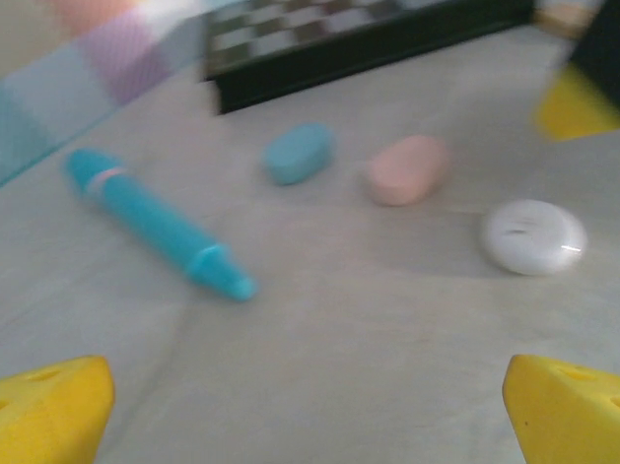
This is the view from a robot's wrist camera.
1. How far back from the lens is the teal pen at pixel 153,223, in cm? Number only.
28.0
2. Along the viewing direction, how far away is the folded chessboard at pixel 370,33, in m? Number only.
0.378
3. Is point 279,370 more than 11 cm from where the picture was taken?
yes
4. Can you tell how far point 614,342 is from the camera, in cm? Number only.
19.4
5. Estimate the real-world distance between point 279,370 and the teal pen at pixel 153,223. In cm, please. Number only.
14.1
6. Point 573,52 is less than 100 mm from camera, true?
no
